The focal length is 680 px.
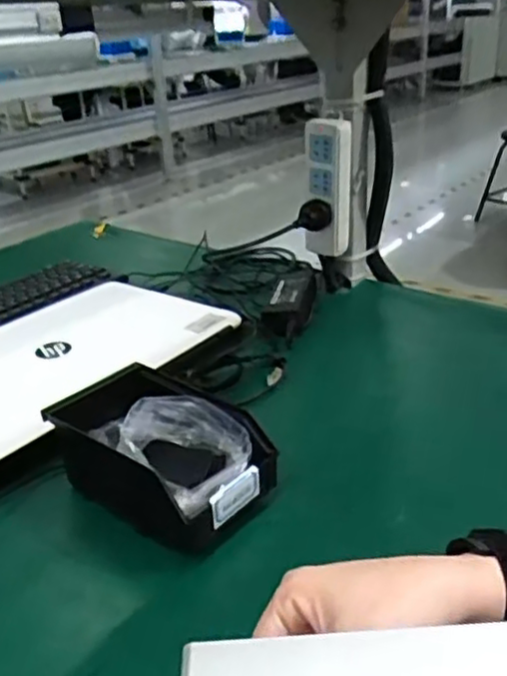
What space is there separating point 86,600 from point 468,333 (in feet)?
1.719

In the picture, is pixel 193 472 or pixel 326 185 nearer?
pixel 193 472

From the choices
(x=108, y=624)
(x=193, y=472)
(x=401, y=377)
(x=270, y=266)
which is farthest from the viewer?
(x=270, y=266)

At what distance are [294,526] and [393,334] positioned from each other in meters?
0.357

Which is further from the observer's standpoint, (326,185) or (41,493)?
(326,185)

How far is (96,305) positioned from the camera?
0.847 metres

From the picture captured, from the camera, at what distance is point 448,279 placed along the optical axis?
2659mm

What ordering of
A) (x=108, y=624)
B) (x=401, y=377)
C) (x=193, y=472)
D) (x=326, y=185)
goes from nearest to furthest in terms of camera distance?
(x=108, y=624) < (x=193, y=472) < (x=401, y=377) < (x=326, y=185)

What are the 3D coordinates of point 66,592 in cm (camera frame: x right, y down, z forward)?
(-13.6, 18.5, 49.2)

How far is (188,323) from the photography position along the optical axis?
810 millimetres

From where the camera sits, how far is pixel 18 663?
17.40 inches

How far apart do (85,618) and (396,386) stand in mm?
395

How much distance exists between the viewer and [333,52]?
2.824ft

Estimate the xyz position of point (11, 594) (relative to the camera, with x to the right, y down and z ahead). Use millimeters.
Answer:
(-176, 187, 492)

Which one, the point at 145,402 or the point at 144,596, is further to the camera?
the point at 145,402

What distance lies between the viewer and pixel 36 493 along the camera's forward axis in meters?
0.577

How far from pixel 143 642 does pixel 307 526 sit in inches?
6.03

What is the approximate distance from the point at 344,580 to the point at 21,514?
1.080 feet

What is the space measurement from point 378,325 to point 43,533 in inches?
19.18

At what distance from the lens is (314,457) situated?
0.607 m

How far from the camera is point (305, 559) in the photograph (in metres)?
0.521

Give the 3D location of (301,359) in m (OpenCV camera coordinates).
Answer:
(0.054, 0.025, 0.760)

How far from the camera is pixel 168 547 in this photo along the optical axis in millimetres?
517
